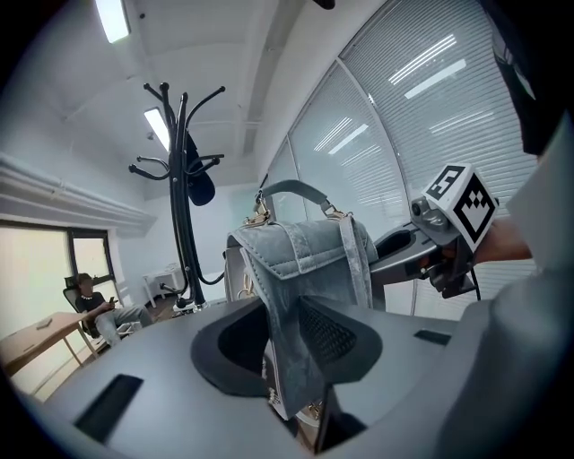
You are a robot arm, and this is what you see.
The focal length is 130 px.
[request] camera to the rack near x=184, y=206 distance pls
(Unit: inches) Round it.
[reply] roughly 13in
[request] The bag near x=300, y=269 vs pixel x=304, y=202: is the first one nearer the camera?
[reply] yes
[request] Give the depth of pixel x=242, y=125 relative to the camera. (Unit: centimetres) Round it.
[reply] roughly 245cm
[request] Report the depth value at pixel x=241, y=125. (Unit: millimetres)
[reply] roughly 2470mm
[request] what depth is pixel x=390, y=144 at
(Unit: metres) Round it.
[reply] roughly 0.61m
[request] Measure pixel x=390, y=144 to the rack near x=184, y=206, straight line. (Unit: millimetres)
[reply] roughly 1050mm
